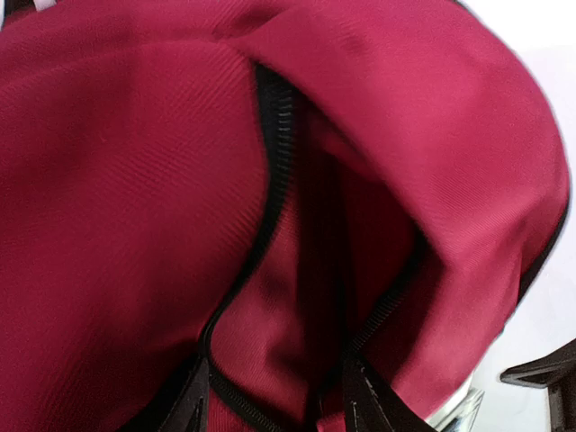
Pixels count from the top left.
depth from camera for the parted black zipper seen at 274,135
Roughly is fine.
About 3 in
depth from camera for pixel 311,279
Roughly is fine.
About 4 in
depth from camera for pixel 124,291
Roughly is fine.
About 3 in
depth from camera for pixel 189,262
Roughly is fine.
About 3 in
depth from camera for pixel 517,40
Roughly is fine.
About 15 in
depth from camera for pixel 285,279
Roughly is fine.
About 4 in
